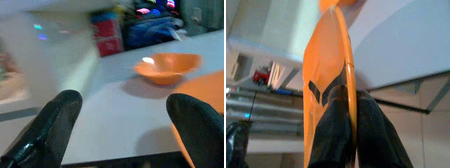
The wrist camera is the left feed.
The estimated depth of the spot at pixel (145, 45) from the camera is 97 centimeters.
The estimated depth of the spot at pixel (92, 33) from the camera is 88 centimeters.
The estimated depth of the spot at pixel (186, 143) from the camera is 8 centimeters.
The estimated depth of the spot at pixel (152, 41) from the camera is 95 centimeters.
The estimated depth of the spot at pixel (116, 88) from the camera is 52 centimeters.
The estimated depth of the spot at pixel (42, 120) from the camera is 6 centimeters.
